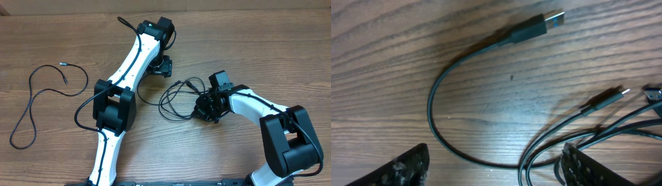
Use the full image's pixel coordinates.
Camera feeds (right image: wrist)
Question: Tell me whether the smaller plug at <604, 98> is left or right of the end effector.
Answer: My answer: right.

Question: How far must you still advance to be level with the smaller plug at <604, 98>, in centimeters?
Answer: Around 5.9 centimeters forward.

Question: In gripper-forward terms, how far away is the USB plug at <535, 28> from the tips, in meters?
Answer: Looks like 0.056 meters.

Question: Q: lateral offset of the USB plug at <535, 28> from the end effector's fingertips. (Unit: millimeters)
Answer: I'd say 28 millimeters to the right.

